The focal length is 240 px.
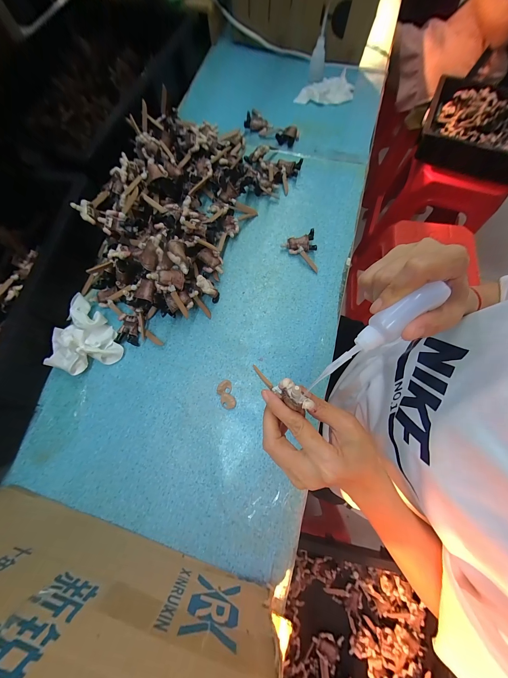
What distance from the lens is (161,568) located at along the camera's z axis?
26.5 centimetres

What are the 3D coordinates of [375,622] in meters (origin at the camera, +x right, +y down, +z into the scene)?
(0.257, 0.600, 0.504)

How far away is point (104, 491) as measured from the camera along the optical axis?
1.063 ft

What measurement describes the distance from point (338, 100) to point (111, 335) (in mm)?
690

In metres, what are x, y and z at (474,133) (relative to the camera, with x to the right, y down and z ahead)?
(0.683, -0.634, 0.736)

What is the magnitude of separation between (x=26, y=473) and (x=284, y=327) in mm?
423

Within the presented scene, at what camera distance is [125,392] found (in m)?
0.360

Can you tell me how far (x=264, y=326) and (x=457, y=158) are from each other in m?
0.898

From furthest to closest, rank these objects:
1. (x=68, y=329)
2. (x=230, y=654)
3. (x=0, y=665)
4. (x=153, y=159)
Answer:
(x=153, y=159)
(x=68, y=329)
(x=230, y=654)
(x=0, y=665)

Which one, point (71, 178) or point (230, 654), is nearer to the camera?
point (230, 654)

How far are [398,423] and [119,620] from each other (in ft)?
1.006

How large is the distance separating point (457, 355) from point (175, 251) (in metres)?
0.348

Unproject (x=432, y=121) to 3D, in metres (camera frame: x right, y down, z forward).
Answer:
(0.603, -0.737, 0.806)

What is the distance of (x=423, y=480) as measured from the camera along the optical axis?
22.4 centimetres

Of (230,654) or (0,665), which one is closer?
(0,665)

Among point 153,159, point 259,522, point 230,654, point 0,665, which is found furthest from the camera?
point 153,159

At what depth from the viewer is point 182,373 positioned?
36.8 centimetres

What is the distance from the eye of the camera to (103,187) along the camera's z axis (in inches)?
16.82

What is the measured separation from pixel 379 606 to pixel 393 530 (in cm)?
48.3

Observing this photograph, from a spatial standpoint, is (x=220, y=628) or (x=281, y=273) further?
(x=281, y=273)

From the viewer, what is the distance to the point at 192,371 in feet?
1.213

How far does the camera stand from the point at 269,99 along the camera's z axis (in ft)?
2.271

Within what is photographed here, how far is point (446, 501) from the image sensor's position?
0.647ft
